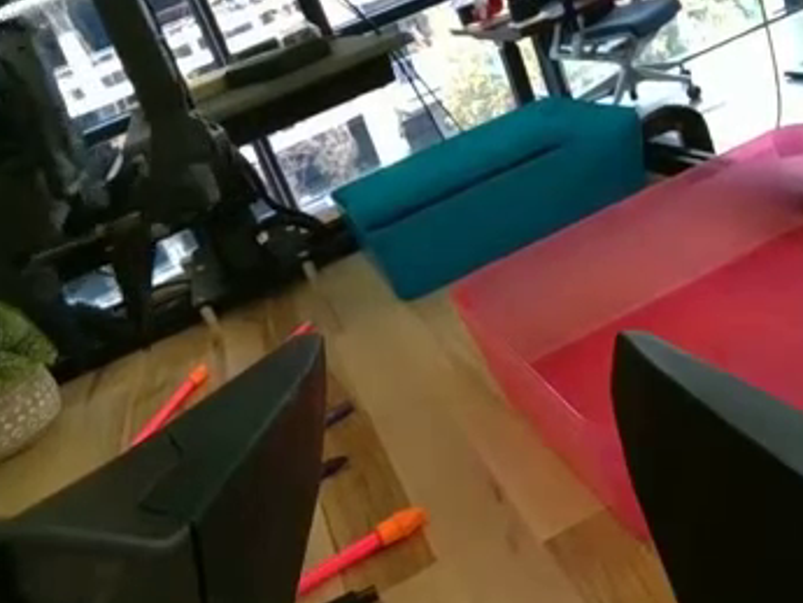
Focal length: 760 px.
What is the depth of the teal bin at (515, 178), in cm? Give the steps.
Real size ≈ 25.4 cm
Edges: (365, 249), (638, 124)
Size in the image = √((638 - 365)² + (249 - 124)²) = 300 px
Depth = focal length · real size / size in the image = 760 · 25.4 / 300 = 64.3 cm
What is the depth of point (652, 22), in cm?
249.2
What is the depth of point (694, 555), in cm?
8.3
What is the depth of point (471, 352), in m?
0.504
